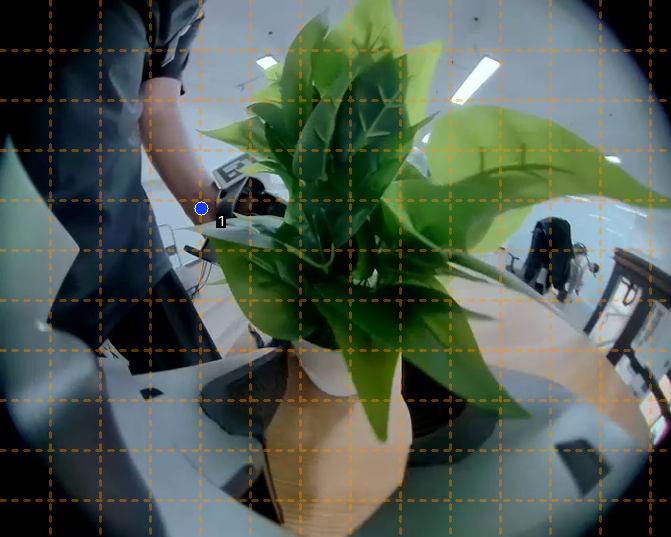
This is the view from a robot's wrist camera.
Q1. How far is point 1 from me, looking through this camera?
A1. 0.160 m or so.

